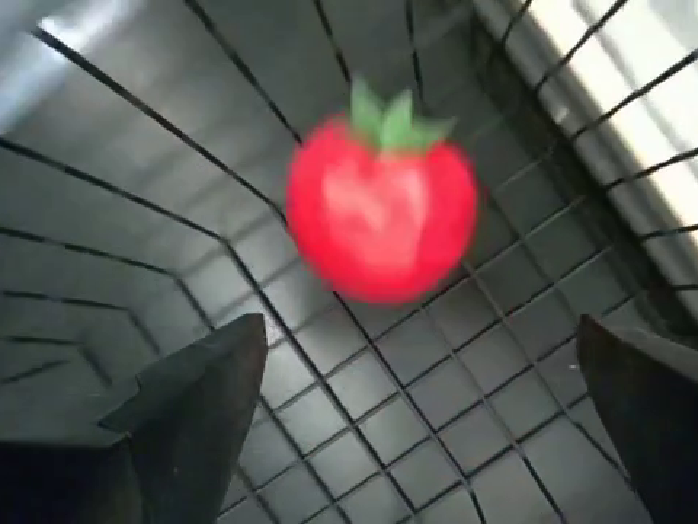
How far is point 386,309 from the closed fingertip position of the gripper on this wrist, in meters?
0.115

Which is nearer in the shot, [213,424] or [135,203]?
[213,424]

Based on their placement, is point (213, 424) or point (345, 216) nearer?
point (213, 424)

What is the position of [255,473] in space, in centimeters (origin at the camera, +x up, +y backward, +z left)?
(-10.0, -23.0, 4.4)

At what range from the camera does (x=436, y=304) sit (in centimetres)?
22.1

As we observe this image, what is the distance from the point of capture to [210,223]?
233 mm

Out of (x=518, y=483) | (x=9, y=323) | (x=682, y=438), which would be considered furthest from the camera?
(x=9, y=323)

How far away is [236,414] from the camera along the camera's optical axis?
0.306 ft

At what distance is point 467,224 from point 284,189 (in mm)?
97

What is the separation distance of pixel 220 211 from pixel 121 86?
0.254 feet

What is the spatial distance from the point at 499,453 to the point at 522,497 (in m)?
0.024

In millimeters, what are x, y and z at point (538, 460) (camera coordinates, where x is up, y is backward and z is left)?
(-93, -217, -89)

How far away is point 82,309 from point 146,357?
3.9 centimetres

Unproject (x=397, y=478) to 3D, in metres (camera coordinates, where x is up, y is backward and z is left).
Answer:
(-0.101, -0.223, -0.023)

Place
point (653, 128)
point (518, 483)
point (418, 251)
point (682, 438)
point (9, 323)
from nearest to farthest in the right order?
point (682, 438) < point (418, 251) < point (653, 128) < point (518, 483) < point (9, 323)

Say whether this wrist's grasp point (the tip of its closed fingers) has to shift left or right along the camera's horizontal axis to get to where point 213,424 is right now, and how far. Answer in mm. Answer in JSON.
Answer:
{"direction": "left", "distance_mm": 43}

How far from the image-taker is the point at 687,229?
0.166m

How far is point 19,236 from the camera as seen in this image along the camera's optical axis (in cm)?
24.1

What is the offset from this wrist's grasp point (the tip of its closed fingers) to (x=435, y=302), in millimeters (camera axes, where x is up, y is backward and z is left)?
(0, -113, -21)

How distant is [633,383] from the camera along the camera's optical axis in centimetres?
8.3

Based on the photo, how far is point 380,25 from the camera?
225mm

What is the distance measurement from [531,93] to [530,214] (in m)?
0.054

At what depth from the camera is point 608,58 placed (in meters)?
0.198

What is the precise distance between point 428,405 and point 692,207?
0.147 metres

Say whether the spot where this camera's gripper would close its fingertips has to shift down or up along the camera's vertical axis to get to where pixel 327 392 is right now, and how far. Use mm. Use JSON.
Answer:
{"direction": "down", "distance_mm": 43}

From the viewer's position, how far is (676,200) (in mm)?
195
